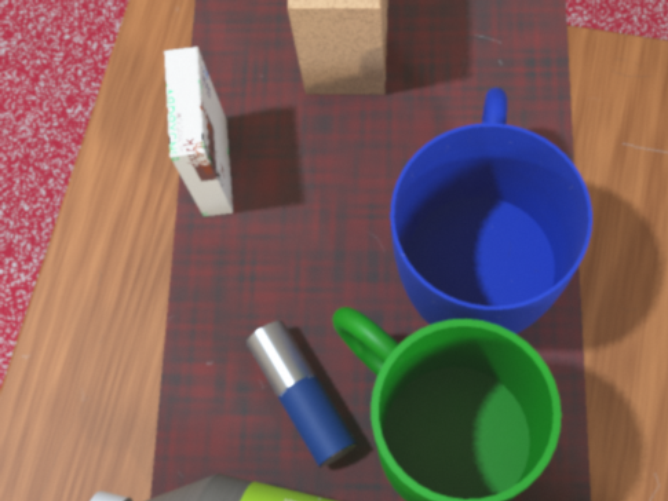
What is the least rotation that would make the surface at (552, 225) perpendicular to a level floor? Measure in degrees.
6 degrees.
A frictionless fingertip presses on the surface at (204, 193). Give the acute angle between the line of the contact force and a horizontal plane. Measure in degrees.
0 degrees.
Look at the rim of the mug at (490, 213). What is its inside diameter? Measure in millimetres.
82 millimetres.
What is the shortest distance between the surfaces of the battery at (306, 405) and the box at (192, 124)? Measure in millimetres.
68 millimetres.
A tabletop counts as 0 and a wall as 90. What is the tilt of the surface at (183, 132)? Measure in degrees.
0 degrees.
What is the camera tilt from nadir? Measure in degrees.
20 degrees.
